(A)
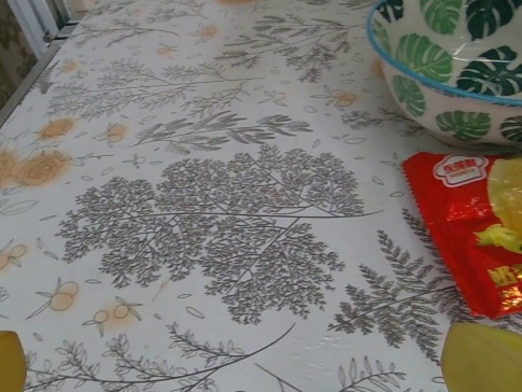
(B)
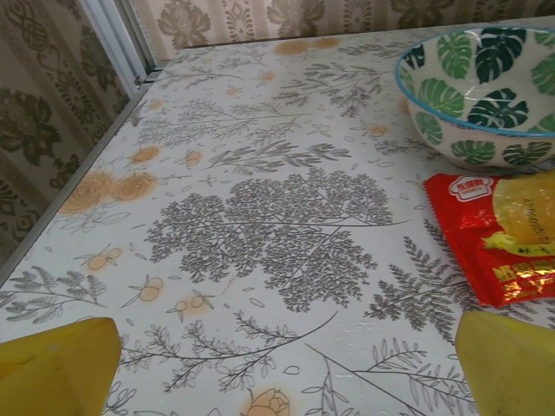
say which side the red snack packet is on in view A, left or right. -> right
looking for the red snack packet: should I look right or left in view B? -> right
